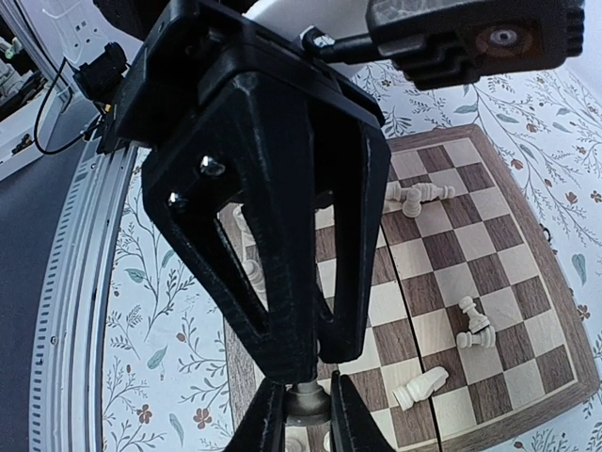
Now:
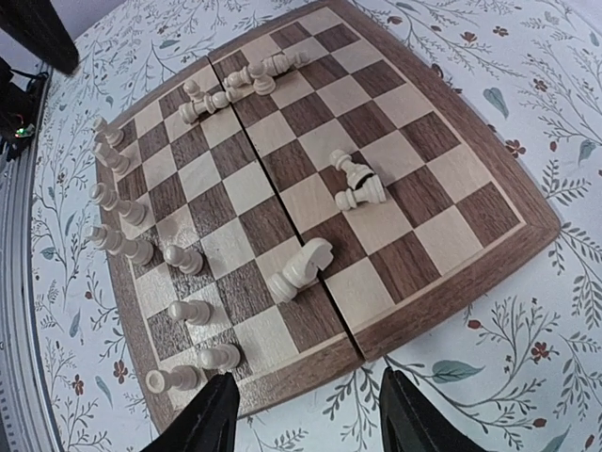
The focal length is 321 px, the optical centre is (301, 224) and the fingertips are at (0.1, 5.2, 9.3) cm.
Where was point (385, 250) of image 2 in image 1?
[480, 384]
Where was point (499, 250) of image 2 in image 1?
[554, 397]
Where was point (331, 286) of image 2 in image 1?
[435, 403]
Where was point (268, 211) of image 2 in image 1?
[399, 330]
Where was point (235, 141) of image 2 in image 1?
[379, 255]
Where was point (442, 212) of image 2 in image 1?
[525, 362]
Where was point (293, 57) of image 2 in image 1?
[442, 191]
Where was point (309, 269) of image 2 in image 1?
[429, 391]
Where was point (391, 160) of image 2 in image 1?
[500, 312]
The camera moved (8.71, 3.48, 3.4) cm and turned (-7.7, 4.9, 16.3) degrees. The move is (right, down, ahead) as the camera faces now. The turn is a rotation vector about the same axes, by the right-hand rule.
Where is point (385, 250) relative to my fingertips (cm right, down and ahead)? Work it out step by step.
Match in image 1: (480, 384)
Lens distortion: too large to triangulate
Depth ~ 17.1 cm
Right of the camera = (x - centre x) * depth / focal length = (385 - 301) * 17.1 / 321 = 4.5 cm
Down from the camera = (y - centre y) * depth / focal length = (250 - 224) * 17.1 / 321 = 1.4 cm
From the fingertips = (right, down, depth) - fingertips = (4.5, 1.4, 17.1) - (0.1, 5.2, 9.3) = (4.4, -3.8, 7.8) cm
Would the fingertips close on that exact spot? no
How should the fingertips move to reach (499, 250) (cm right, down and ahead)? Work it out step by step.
Match in image 1: (554, 397)
Lens distortion: too large to triangulate
Depth ~ 15.6 cm
Right of the camera ~ 11.0 cm
Down from the camera ~ 1.4 cm
From the fingertips = (right, down, depth) - fingertips = (11.0, 1.4, 15.6) - (0.1, 5.2, 9.3) = (10.9, -3.8, 6.3) cm
Would the fingertips close on that exact spot? no
